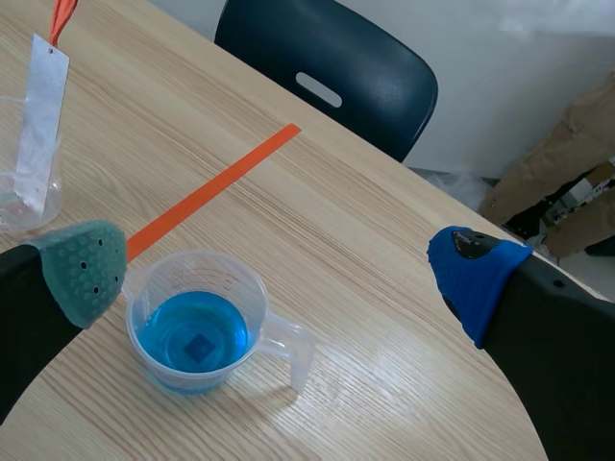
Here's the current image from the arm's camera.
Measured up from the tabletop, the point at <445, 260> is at 25.6 cm.
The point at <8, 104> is 8.1 cm above the tabletop.
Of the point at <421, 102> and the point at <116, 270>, the point at <116, 270> is higher.
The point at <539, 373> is 26.6 cm above the tabletop.
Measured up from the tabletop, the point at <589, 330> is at 28.3 cm.
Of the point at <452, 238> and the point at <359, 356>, the point at <359, 356> is lower.
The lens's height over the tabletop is 32.8 cm.
